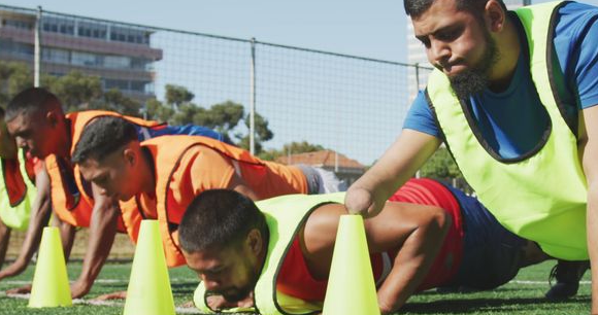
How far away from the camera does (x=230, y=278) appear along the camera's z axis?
454cm

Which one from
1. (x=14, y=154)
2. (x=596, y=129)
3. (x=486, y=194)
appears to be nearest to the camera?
(x=596, y=129)

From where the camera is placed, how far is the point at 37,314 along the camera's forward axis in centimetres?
503

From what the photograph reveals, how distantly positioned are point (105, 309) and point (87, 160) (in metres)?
1.07

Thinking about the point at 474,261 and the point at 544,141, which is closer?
the point at 544,141

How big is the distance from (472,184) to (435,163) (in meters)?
53.0

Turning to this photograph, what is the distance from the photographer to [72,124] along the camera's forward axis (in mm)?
7309

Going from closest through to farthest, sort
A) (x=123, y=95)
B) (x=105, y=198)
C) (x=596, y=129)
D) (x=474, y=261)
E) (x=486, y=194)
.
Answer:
(x=596, y=129) < (x=486, y=194) < (x=474, y=261) < (x=105, y=198) < (x=123, y=95)

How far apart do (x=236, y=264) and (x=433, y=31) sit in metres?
1.66

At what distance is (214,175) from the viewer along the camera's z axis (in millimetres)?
6046

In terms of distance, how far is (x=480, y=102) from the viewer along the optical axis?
3.85 meters

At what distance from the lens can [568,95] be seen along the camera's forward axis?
11.9 feet

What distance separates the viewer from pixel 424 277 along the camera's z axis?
4.69m

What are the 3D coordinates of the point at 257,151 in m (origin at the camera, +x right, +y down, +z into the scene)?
(-0.61, -0.08, 13.30)

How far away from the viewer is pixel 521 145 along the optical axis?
389cm

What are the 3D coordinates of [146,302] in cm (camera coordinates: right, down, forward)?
(-78, 75, 470)

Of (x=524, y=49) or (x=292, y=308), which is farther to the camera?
(x=292, y=308)

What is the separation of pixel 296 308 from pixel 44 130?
3258 mm

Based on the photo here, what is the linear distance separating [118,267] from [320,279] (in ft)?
29.2

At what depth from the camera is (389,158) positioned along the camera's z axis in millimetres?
4149

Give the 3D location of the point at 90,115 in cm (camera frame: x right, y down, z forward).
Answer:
(-163, -32, 728)

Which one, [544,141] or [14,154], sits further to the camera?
[14,154]

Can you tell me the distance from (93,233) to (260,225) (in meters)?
2.13
